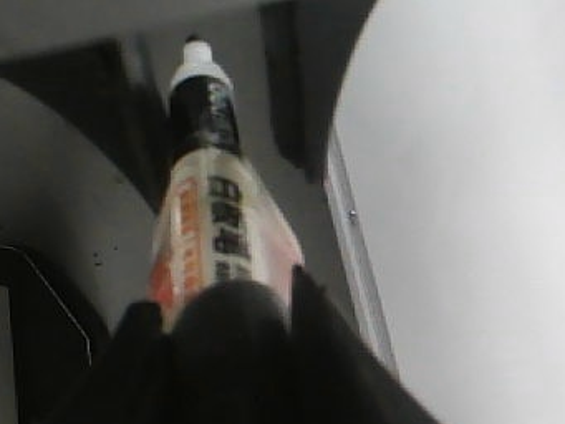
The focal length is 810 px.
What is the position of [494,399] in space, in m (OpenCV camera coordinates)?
(0.091, 0.081, 0.374)

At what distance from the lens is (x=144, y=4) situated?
0.262 ft

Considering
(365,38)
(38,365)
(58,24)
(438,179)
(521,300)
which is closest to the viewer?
(58,24)

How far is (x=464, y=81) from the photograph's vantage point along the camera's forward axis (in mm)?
384

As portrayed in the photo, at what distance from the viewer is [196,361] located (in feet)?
0.310

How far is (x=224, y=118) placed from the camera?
0.174 meters

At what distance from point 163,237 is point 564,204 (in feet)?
0.783

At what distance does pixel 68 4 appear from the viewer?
7.8 cm

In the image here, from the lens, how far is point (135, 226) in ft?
3.661

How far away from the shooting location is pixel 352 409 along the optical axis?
8.5cm

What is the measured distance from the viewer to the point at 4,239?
3.583ft

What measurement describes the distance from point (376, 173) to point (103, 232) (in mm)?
742

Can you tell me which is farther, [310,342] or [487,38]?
[487,38]

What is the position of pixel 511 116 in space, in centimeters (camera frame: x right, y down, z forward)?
(9.9, -4.2, 36.4)

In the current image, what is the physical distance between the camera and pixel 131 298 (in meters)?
1.089

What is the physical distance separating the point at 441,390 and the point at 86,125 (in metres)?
0.282

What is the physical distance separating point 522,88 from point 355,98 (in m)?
0.106

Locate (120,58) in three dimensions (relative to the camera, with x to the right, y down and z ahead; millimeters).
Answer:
(-28, -27, 139)

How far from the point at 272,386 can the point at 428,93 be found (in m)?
0.329

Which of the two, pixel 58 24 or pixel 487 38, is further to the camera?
pixel 487 38

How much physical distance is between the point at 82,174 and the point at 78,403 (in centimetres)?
107.9

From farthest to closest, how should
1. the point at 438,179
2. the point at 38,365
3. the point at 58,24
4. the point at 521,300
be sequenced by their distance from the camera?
the point at 38,365
the point at 438,179
the point at 521,300
the point at 58,24

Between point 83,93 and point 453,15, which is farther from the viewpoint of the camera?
point 453,15
